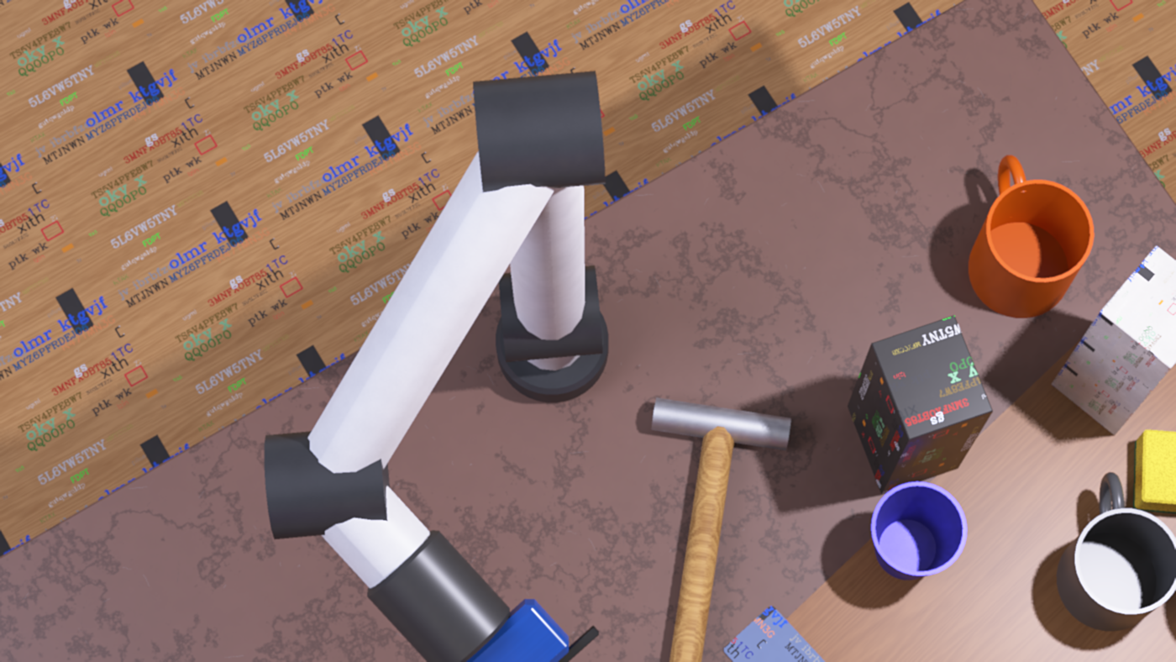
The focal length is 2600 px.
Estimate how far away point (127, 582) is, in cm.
208.5
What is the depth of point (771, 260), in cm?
215.5
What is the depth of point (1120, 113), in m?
2.957
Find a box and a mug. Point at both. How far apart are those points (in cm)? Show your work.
Box: at (918, 404), depth ≈ 192.0 cm
Mug: at (1117, 564), depth ≈ 208.1 cm
Offset in the image plane ≈ 22.4 cm
Depth offset = 208.1 − 192.0 = 16.1 cm
Straight-line distance = √(offset in the image plane² + depth offset²) = √(22.4² + 16.1²) = 27.6 cm
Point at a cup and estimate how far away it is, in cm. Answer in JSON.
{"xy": [917, 530], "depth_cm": 208.9}
